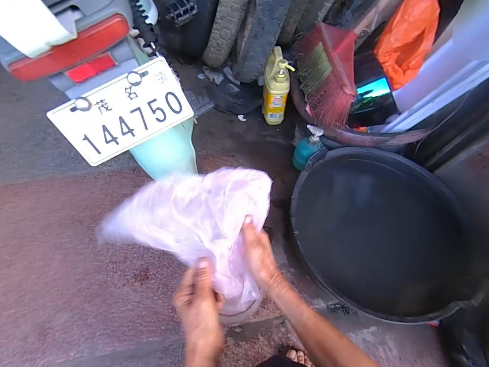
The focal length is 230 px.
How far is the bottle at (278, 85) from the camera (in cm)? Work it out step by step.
Opposite edges: (281, 52), (266, 123)
Physical span ~ 24.3 cm
Apparent span = sqrt((281 - 266)**2 + (123 - 52)**2) = 73 px
Distance from the camera = focal length * physical span / apparent span = 230 * 24.3 / 73 = 76.6 cm
